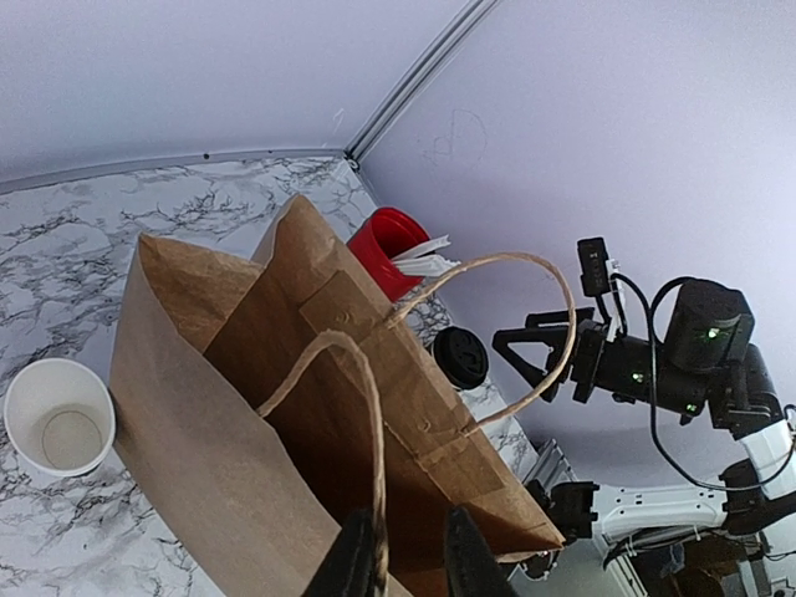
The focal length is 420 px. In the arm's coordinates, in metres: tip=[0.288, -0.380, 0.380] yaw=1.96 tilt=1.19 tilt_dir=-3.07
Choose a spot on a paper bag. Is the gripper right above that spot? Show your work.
Paper bag: at (212, 465)
Spot straight below the gripper: (196, 545)
Offset right in the image: about -0.021 m (measured in the arm's xy plane; from this camera angle, the point appears right of the landing spot)
Offset up in the image: about 0.040 m
Image right, in the arm's axes = (cos(yaw), sin(yaw)) = (cos(1.96), sin(1.96)) = (-0.379, 0.925)
Image up, in the arm's axes = (-sin(yaw), cos(yaw)) = (-0.925, -0.379)
Move = offset right * image right + offset up * image up = -0.021 * (-0.379, 0.925) + 0.040 * (-0.925, -0.379) = (-0.029, -0.035) m
Goal = tip + move = (0.288, -0.380) + (-0.029, -0.035) = (0.259, -0.415) m
Length of the move = sqrt((-0.029)^2 + (-0.035)^2) = 0.045 m
Lined up (within 0.02 m)? 0.045 >= 0.02, so no
